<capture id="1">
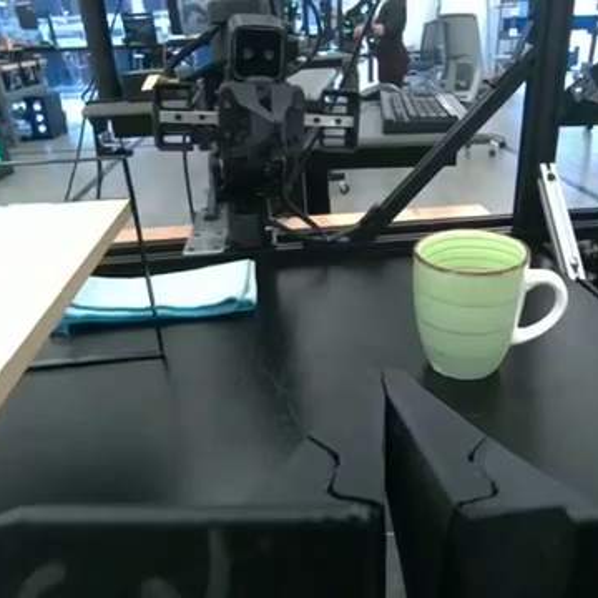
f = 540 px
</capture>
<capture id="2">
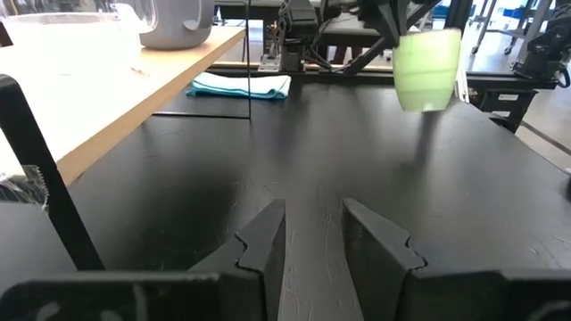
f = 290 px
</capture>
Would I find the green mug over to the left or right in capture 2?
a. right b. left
a
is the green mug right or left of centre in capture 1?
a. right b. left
a
